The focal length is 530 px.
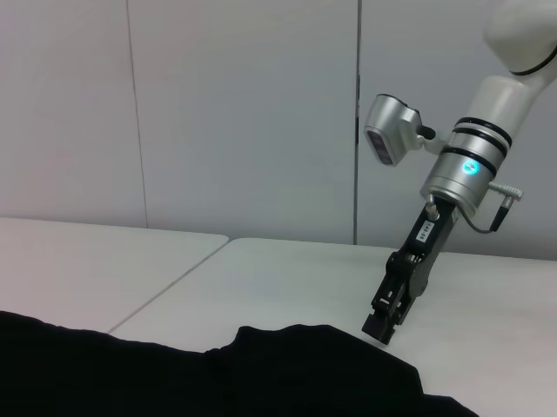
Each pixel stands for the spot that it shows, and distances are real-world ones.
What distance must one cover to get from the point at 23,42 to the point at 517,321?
35.37 inches

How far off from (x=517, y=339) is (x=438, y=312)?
90 millimetres

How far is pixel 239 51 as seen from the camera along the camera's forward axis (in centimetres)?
85.5

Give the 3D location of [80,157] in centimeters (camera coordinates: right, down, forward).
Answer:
(-35.4, -10.0, 98.4)

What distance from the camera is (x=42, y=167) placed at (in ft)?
3.310

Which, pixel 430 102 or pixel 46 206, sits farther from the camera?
pixel 46 206

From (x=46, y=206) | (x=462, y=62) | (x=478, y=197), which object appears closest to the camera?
(x=478, y=197)

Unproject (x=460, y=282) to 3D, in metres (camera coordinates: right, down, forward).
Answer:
(0.244, 0.092, 0.693)

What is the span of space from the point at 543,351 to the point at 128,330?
0.426m

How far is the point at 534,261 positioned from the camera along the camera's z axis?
76.2cm

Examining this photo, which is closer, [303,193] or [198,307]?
[198,307]

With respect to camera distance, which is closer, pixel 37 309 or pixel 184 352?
pixel 184 352

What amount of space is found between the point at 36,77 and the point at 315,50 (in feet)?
1.668

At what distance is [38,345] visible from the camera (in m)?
0.534

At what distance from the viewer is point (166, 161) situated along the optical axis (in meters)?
0.942

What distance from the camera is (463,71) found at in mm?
778

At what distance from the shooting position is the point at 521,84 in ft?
1.707

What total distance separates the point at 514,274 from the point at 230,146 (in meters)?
0.480

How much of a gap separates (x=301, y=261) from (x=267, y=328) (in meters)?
0.215

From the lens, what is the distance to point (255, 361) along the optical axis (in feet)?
1.617

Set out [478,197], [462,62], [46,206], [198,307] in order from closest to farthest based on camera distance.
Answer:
[478,197] < [198,307] < [462,62] < [46,206]

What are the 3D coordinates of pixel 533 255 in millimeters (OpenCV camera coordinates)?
(396, 67, 815)

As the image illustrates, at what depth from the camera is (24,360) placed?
0.509 metres
